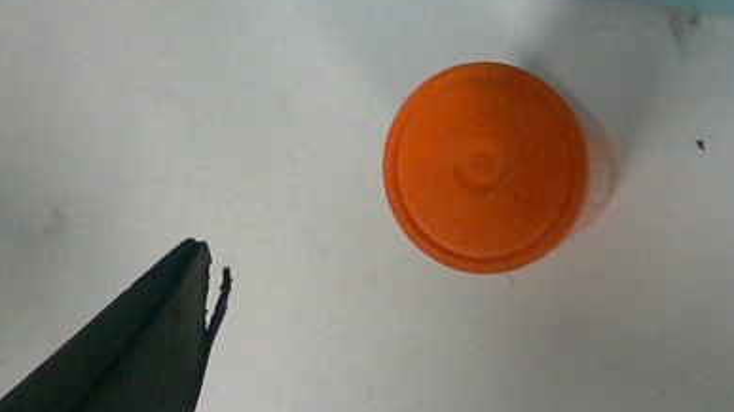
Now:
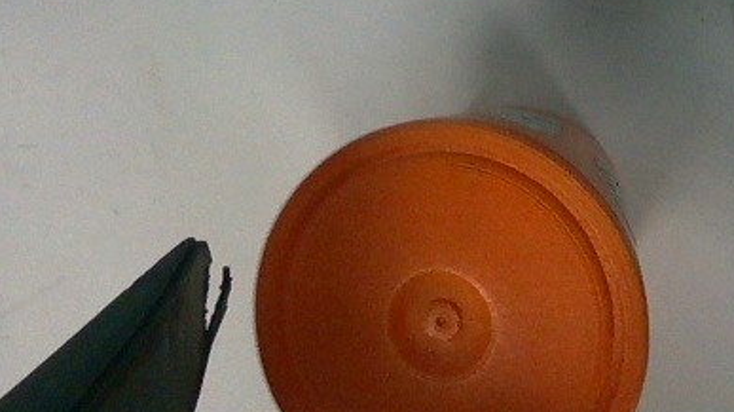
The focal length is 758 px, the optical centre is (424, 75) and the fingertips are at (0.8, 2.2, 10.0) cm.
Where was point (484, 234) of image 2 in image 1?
[498, 117]
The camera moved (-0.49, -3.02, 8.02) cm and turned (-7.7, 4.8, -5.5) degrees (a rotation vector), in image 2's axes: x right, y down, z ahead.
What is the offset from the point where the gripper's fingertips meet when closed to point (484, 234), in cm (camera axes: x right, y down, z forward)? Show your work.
Same point in image 1: (498, 117)
Lens distortion: small
With the camera's turn undone = (498, 117) rotated by (7.7, -4.8, 5.5) degrees = (435, 19)
Shift in y = 19 - 234 = -215 px
Pixels from centre = 19 - 75 = -56 px
Depth = (focal length · move down - pixels from centre · move ahead) / shift = (758 · (-3.02) - (-56) · 8.02) / (-215) = (-2289.16 - (-449.12)) / (-215) = -1840.04 / (-215) = 8.6 cm
Right of the camera = (x - centre x) · depth / focal length = (484 - 424) · 8.6 / 758 = 0.7 cm
Down from the camera = (y - centre y) · depth / focal length = (234 - 75) · 8.6 / 758 = 1.8 cm
Offset = (right, down, depth) - fingertips = (0.7, 1.8, 8.6) - (0.8, 2.2, 10.0) = (-0.1, -0.4, -1.4) cm
Between the fingers? maybe
